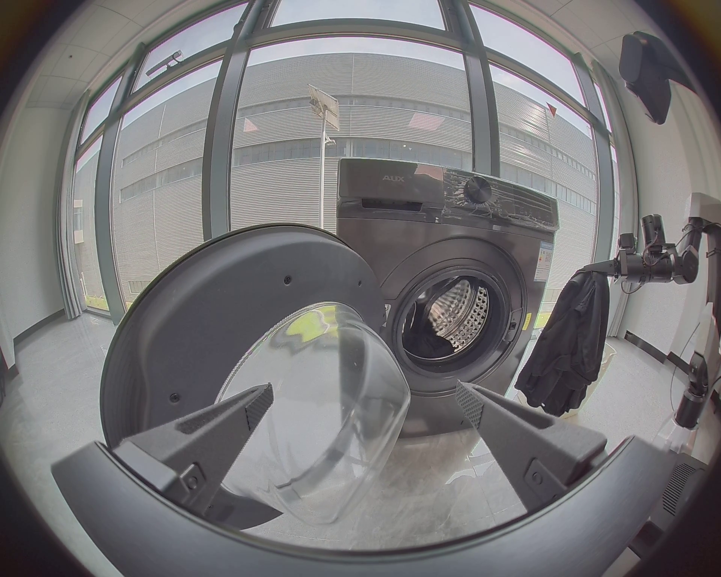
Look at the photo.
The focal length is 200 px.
Prompt: Does the surface at 455,301 sit beyond the 13 inches mark from the camera? (yes/no)
Response: Yes

Prompt: Does the open door at 248,330 sit beyond the 14 inches mark from the camera? (yes/no)
Response: No

Prompt: Does the surface at 456,351 sit beyond the 10 inches mark from the camera? (yes/no)
Response: Yes

Prompt: Does the surface at 467,317 sit beyond the 10 inches mark from the camera? (yes/no)
Response: Yes

Prompt: Does the surface at 512,164 sit beyond the 16 inches mark from the camera? (yes/no)
Response: Yes

